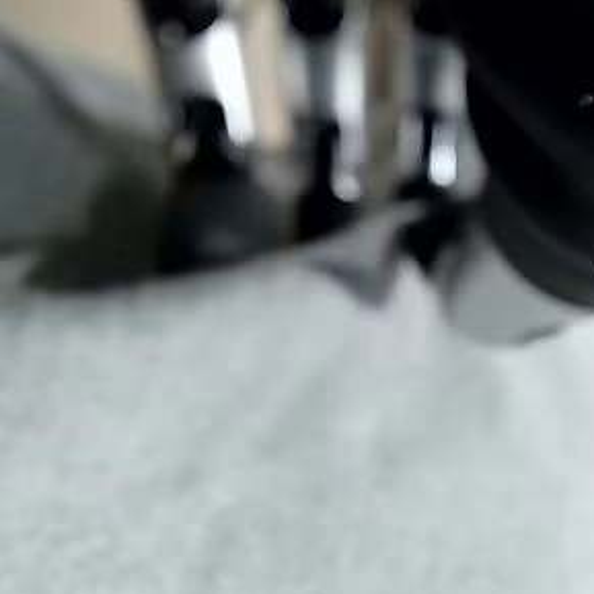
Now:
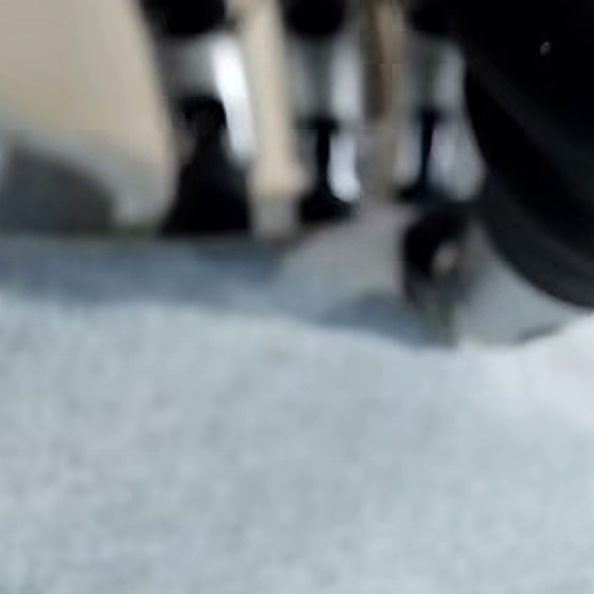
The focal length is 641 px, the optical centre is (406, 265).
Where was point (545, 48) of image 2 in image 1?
on the gripper
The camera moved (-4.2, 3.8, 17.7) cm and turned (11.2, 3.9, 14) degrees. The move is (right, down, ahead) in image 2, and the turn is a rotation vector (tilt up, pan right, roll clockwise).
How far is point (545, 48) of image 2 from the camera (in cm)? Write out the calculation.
Same point in image 1: it moves with the camera, so can't triangulate
Depth by eye ≈ 6.5 cm
